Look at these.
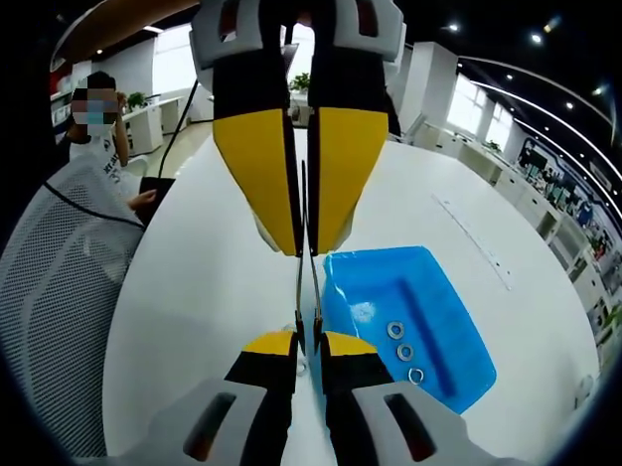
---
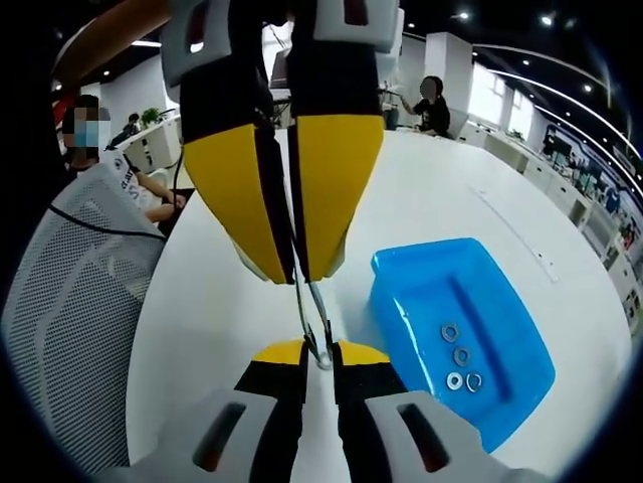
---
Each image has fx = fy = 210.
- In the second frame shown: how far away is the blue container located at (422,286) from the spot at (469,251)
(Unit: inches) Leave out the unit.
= 2.4
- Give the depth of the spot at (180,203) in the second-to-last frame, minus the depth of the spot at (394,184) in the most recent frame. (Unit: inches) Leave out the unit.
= -2.3
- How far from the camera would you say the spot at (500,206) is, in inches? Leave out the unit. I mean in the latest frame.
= 13.3
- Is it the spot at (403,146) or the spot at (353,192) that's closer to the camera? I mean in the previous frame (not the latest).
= spot at (353,192)
